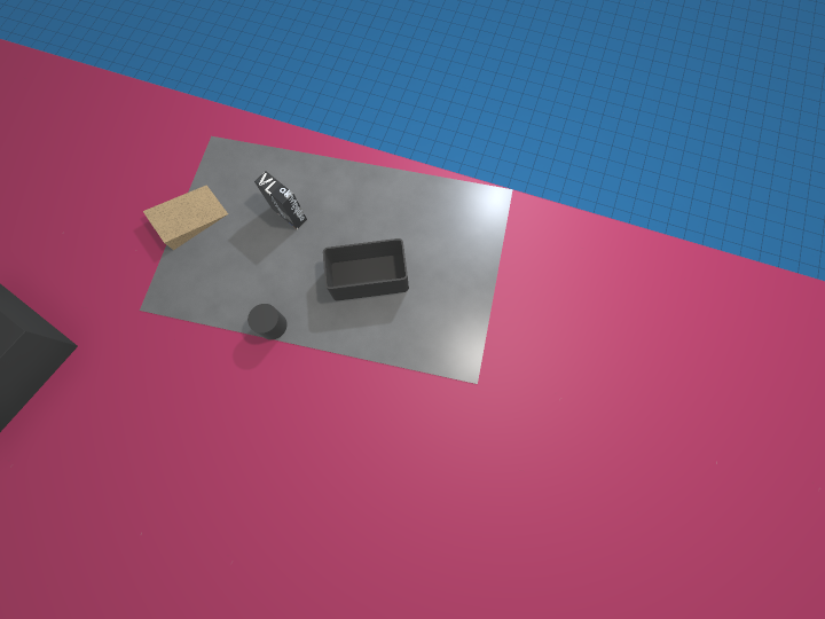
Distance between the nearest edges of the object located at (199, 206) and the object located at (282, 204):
5 centimeters
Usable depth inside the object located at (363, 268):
4 centimeters
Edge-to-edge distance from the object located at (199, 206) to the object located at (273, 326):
13 centimeters
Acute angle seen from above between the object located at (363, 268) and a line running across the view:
7 degrees
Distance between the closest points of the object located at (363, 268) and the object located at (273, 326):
6 centimeters
